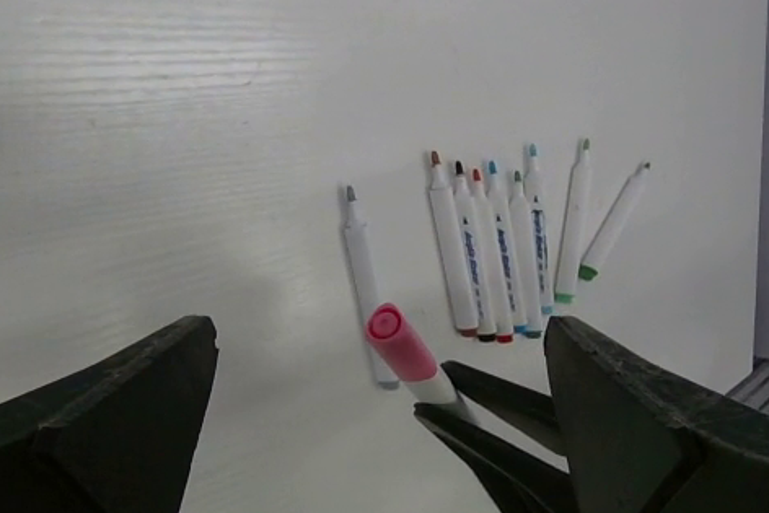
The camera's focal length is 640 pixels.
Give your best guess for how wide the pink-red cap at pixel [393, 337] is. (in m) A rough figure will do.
0.01 meters.
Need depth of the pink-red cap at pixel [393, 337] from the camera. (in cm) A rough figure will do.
17 centimeters.
